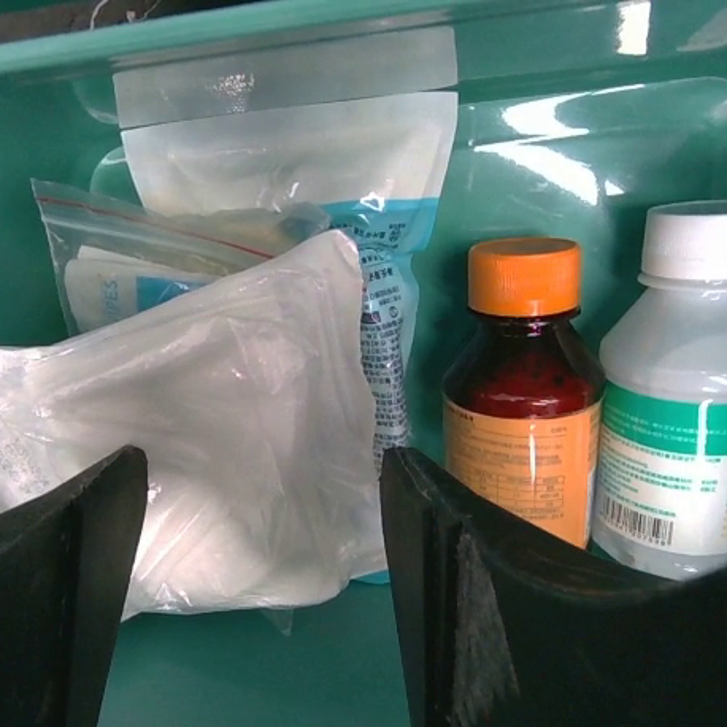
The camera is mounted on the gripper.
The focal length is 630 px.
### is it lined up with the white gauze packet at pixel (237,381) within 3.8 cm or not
yes

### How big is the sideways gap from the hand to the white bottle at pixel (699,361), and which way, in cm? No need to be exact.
Looks like 11 cm to the right.

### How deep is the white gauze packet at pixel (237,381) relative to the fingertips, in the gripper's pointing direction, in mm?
The white gauze packet at pixel (237,381) is 8 mm ahead.

